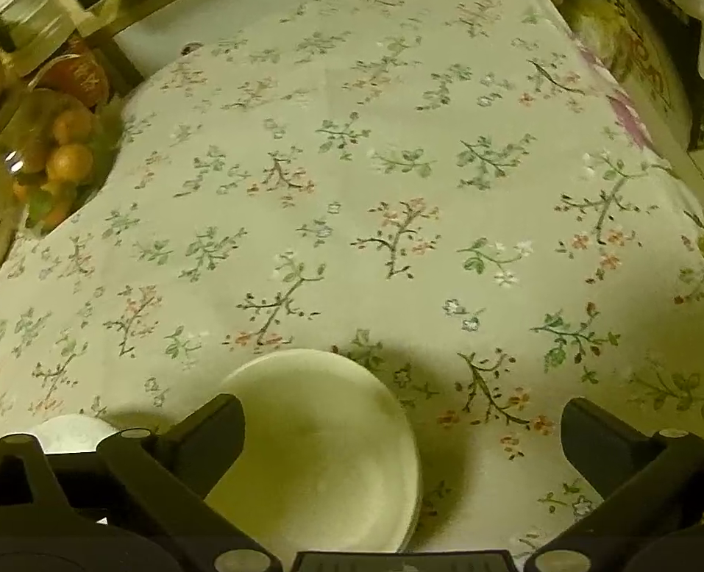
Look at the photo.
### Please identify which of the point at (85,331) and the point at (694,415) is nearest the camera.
point at (694,415)

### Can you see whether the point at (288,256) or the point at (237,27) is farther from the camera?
point at (237,27)

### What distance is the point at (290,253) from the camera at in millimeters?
357

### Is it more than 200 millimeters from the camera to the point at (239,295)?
yes

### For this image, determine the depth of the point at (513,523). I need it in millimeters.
231

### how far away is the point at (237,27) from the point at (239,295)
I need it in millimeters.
351

